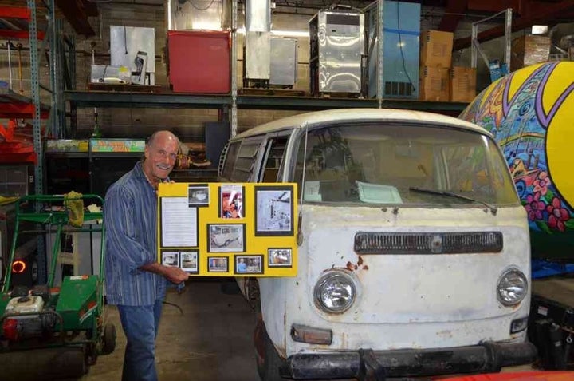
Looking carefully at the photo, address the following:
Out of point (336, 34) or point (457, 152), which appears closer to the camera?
point (457, 152)

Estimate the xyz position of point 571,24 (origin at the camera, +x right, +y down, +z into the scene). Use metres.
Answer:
(7.36, -4.30, 12.29)

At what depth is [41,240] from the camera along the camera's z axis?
617 cm

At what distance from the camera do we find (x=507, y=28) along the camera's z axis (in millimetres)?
8797

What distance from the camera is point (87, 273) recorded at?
5797 millimetres

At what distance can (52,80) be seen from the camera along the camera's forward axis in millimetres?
7680

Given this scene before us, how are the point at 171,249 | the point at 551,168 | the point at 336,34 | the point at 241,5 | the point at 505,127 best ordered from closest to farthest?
the point at 171,249
the point at 551,168
the point at 505,127
the point at 336,34
the point at 241,5

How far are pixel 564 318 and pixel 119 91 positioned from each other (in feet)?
21.8

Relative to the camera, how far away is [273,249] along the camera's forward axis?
2.73 m

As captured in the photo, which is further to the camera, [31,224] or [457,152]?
[31,224]

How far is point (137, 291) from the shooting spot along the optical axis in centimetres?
276

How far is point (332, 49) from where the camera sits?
25.3 ft

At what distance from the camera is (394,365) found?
2.76m

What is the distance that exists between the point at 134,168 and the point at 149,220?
1.11 ft

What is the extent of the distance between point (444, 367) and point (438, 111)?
698cm

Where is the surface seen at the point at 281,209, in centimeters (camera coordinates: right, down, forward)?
(-3, 11, 272)

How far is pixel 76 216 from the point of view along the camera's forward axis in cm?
472

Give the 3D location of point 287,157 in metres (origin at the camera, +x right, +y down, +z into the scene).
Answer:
(0.00, -0.22, 3.19)

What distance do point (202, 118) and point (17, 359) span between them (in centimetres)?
943

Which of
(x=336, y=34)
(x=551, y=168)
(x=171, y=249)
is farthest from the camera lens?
(x=336, y=34)

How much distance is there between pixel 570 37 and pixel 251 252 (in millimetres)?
11648

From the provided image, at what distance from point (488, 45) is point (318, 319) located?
13.0m

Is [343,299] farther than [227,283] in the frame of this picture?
No
